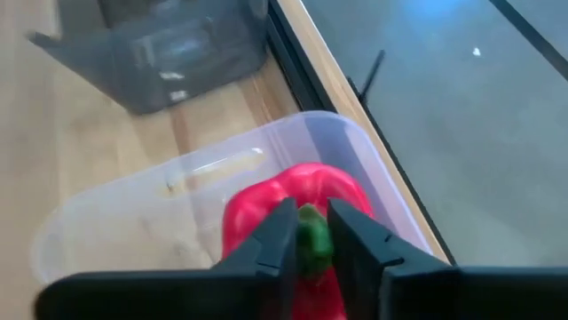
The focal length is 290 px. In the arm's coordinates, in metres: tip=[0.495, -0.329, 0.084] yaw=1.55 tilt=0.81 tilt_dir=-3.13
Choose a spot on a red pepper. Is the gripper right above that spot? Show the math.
Red pepper: at (312, 182)
Where the gripper would land: (317, 210)
Error right in the picture ≈ -0.001 m
Error up in the picture ≈ 0.011 m
Picture right, in the arm's axes = (cos(yaw), sin(yaw)) = (cos(1.55), sin(1.55)) = (0.021, 1.000)
Picture up, in the arm's axes = (-sin(yaw), cos(yaw)) = (-1.000, 0.021)
Move = error right × picture right + error up × picture up = -0.001 × (0.021, 1.000) + 0.011 × (-1.000, 0.021) = (-0.011, -0.001) m
New position = tip + move = (0.495, -0.329) + (-0.011, -0.001) = (0.484, -0.330) m
Distance to move = √((-0.011)² + (-0.001)²) = 0.011 m
Lined up (within 0.02 m)? 0.011 < 0.02, so yes
